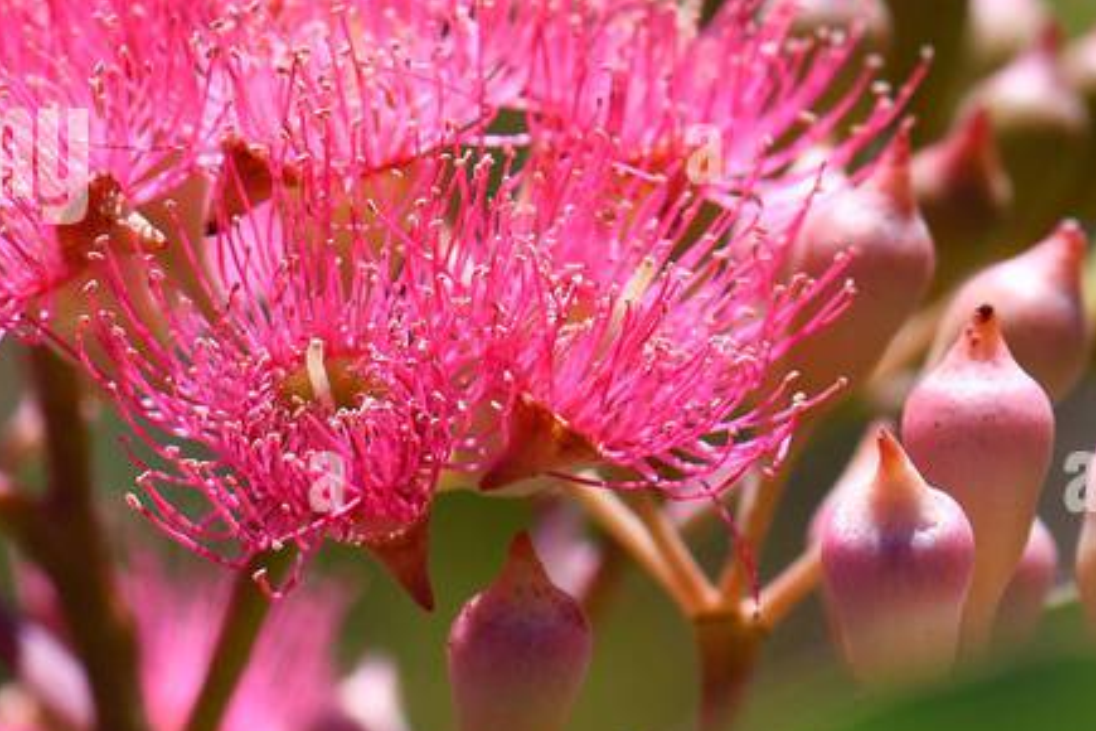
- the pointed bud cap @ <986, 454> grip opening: 0.7 cm.
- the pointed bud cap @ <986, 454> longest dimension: 1.5 cm.
